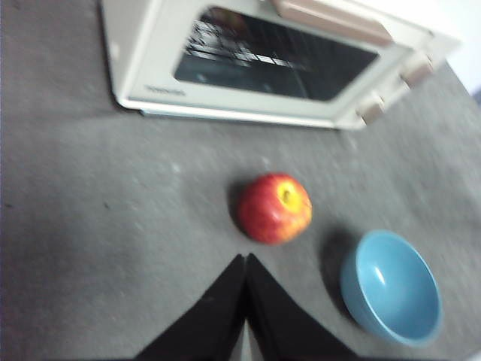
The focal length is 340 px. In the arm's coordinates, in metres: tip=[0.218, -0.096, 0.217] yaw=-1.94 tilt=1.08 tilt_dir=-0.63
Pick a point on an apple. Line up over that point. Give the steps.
Apple: pixel (274, 208)
Going straight down, the gripper lands: below the image
Offset right in the image ≈ 0.097 m
Offset up in the image ≈ 0.134 m
Image right, in the arm's axes = (cos(yaw), sin(yaw)) = (cos(-1.94), sin(-1.94)) = (-0.361, -0.933)
Image up, in the arm's axes = (-sin(yaw), cos(yaw)) = (0.933, -0.361)
Move = offset right × image right + offset up × image up = 0.097 × (-0.361, -0.933) + 0.134 × (0.933, -0.361) = (0.090, -0.139) m
New position = tip + move = (0.218, -0.096) + (0.090, -0.139) = (0.308, -0.235) m
Length of the move = √(0.090² + (-0.139)²) = 0.166 m
Lined up to begin with (within 0.02 m)? 0.166 ≥ 0.02, so no
